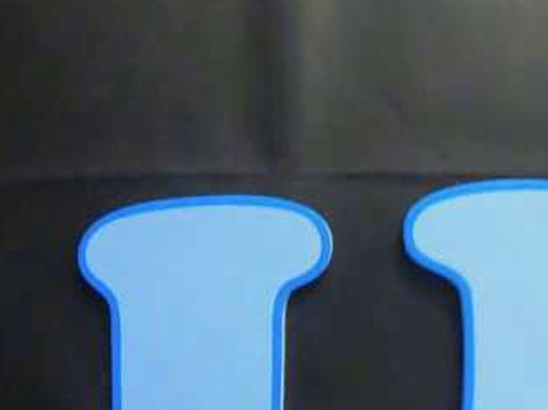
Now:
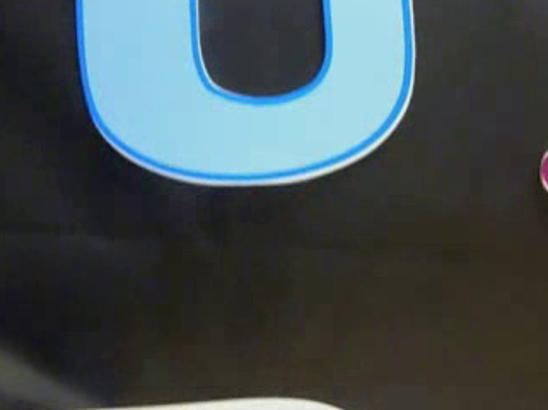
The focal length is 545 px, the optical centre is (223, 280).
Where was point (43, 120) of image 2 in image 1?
out of view
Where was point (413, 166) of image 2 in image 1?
out of view
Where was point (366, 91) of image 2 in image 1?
out of view
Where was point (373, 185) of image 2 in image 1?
out of view
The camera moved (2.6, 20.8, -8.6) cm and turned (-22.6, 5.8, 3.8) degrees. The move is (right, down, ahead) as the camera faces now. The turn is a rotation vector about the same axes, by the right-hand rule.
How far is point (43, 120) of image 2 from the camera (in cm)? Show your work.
Match in image 1: out of view, so can't triangulate
Depth ≈ 46.1 cm
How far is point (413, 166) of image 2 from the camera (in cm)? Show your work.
Match in image 1: out of view, so can't triangulate
Depth ≈ 41.7 cm
